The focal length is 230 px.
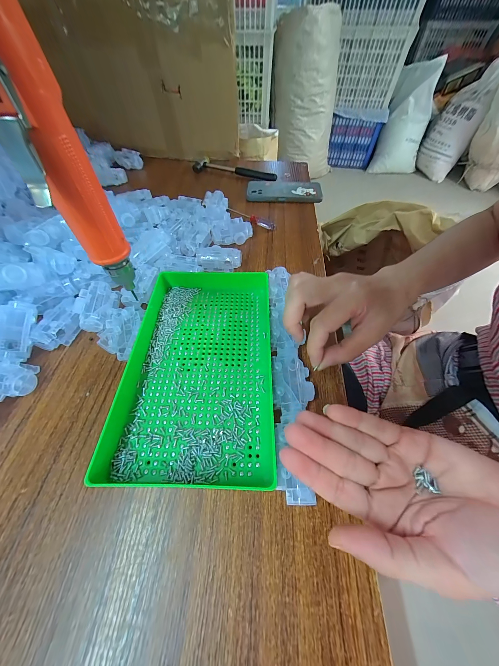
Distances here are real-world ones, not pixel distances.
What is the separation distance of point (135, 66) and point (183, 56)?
10.6 cm

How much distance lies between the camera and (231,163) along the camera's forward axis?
0.604 meters

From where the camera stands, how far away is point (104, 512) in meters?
0.195

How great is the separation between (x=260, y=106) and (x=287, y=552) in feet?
6.714

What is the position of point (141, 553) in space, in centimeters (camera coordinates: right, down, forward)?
(-8.5, 17.4, 18.1)

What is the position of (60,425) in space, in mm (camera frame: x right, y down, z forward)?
(-194, 95, 236)

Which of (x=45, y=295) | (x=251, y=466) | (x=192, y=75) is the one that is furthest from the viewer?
(x=192, y=75)

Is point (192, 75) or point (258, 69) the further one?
point (258, 69)

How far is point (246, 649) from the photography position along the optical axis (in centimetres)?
15.4

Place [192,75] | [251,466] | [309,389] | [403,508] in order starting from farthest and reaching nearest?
[192,75]
[309,389]
[251,466]
[403,508]

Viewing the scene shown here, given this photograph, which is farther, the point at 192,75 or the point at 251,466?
the point at 192,75

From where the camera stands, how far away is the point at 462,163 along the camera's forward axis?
5.632 feet

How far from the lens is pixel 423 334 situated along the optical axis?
41.3 cm

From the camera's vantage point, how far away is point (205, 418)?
22.9 cm

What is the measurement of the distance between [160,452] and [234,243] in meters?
0.334

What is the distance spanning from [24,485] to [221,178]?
657 mm

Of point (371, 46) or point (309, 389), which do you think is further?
point (371, 46)

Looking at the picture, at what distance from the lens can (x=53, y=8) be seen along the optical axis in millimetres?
433

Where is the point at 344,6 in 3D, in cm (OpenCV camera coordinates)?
(52.0, -177.7, 125.4)

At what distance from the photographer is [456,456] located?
15.6 centimetres

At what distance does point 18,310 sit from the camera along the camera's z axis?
266mm

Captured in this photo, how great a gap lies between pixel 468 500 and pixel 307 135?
6.712ft

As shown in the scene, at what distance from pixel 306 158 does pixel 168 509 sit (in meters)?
2.169
